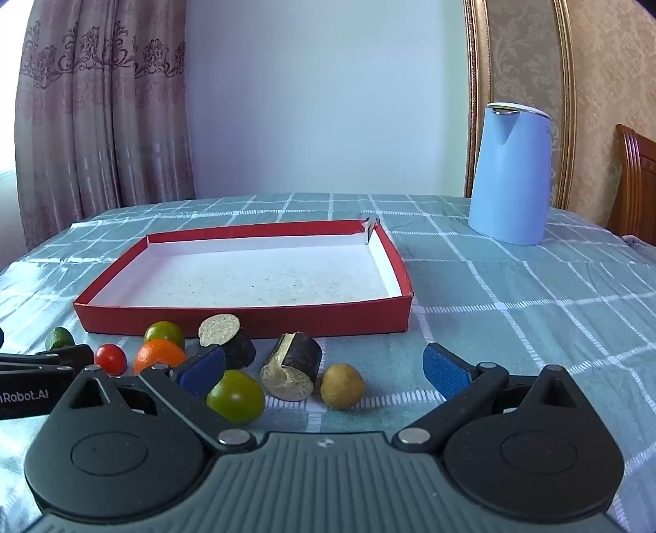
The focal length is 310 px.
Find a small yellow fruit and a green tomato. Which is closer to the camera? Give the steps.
Small yellow fruit: pixel (342, 383), depth ≈ 17.2 cm
Green tomato: pixel (160, 330), depth ≈ 20.0 cm
Compare the depths: 17.2 < 20.0
Closer: small yellow fruit
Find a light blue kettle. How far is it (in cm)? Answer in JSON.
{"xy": [511, 193], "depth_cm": 41.2}
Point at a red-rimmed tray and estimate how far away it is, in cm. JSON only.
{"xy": [317, 278], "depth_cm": 33.0}
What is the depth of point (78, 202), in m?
0.788
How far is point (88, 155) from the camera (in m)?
0.752
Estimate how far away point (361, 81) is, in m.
0.984
